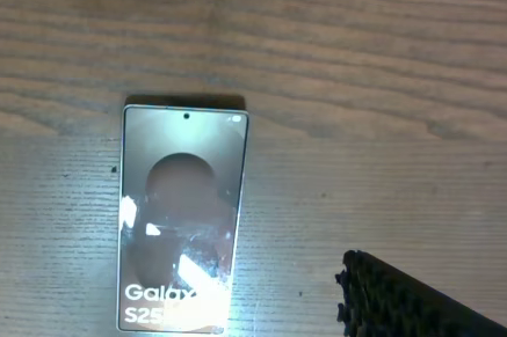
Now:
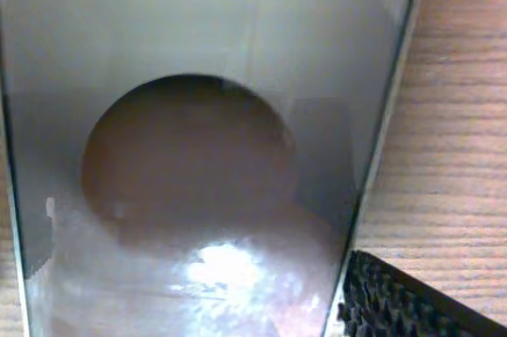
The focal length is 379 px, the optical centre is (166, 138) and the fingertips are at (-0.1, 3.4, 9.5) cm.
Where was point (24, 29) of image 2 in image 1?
[131, 137]
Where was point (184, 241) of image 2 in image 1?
[179, 210]
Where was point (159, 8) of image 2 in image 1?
[172, 134]
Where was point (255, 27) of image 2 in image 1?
[201, 140]
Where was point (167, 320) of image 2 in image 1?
[173, 242]
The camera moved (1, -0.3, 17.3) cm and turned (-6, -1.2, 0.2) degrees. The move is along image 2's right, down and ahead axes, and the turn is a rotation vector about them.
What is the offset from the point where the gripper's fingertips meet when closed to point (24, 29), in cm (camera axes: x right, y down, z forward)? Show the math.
In image 1: (131, 137)
Lens distortion: small
With the camera's turn undone = (131, 137) rotated by (6, 1.2, -0.2) degrees = (139, 97)
Disparity in x = 139 - 24 = 115 px
Pixels from centre = 139 - 166 = -27 px
Depth = (focal length * move right - pixels from centre * move ahead) / disparity = (379 * 1 - (-27) * 17.3) / 115 = (379 - (-467.1)) / 115 = 846.1 / 115 = 7.4 cm
Right of the camera = (x - centre x) * depth / focal length = (24 - 166) * 7.4 / 379 = -2.8 cm
Down from the camera = (y - centre y) * depth / focal length = (29 - 138) * 7.4 / 379 = -2.1 cm
Offset = (right, down, depth) - fingertips = (-2.8, -2.1, 7.4) - (-0.1, 3.4, 9.5) = (-2.7, -5.5, -2.1) cm
Between the fingers? no
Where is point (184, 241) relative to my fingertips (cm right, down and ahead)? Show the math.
In image 1: (179, 210)
Lens distortion: small
With the camera's turn undone = (179, 210) rotated by (6, 1.2, -0.2) degrees = (187, 170)
Disparity in y = 170 - 241 = -71 px
Pixels from centre = 170 - 138 = 32 px
Depth = (focal length * move down - pixels from centre * move ahead) / disparity = (379 * (-0.3) - 32 * 17.3) / (-71) = (-113.7 - 553.6) / (-71) = -667.3 / (-71) = 9.4 cm
Right of the camera = (x - centre x) * depth / focal length = (184 - 166) * 9.4 / 379 = 0.4 cm
Down from the camera = (y - centre y) * depth / focal length = (241 - 138) * 9.4 / 379 = 2.6 cm
Offset = (right, down, depth) - fingertips = (0.4, 2.6, 9.4) - (-0.1, 3.4, 9.5) = (0.5, -0.8, -0.1) cm
Between the fingers? yes
